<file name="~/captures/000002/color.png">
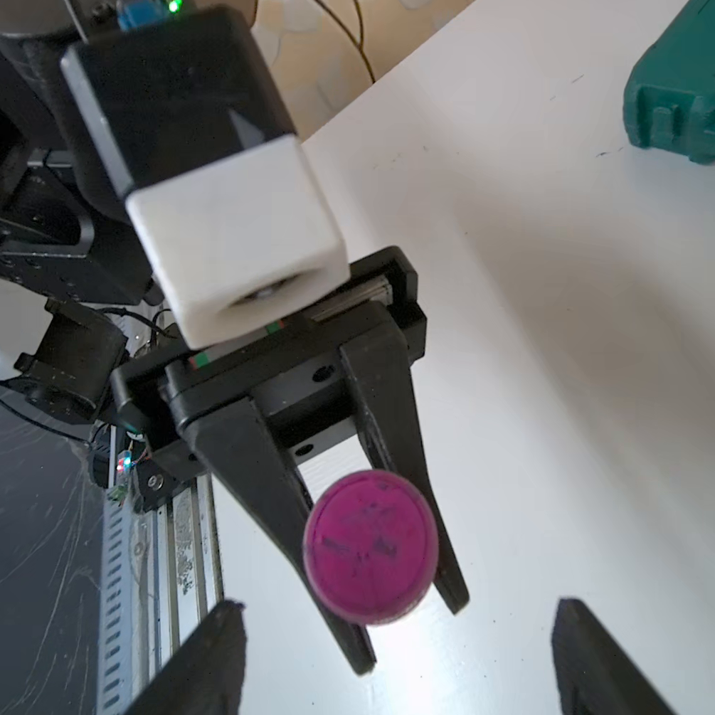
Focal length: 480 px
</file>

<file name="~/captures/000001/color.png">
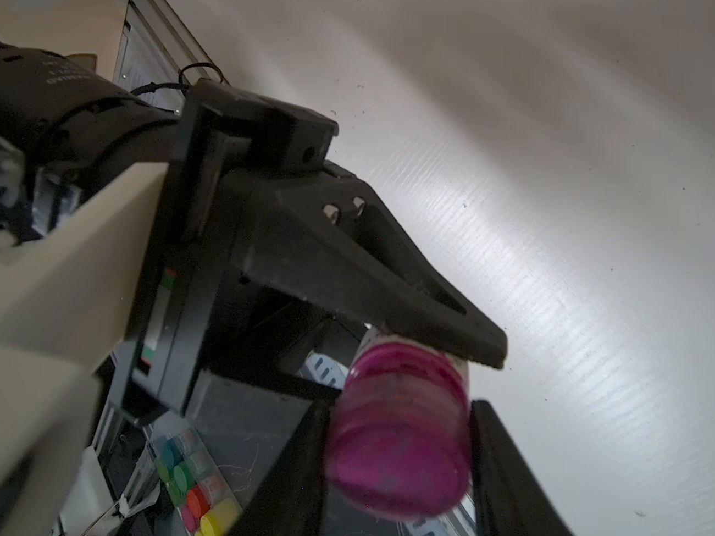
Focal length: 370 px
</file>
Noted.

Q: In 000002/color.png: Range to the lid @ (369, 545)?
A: Approx. 12.3 centimeters
